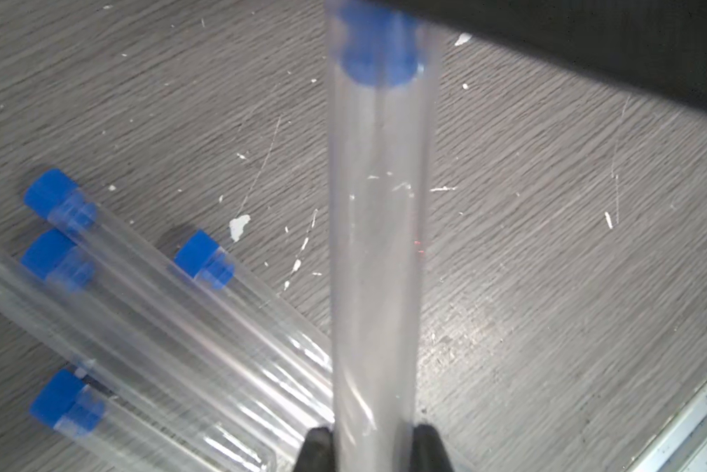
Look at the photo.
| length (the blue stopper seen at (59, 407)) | 2.2 centimeters |
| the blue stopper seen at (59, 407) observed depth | 16.6 centimeters |
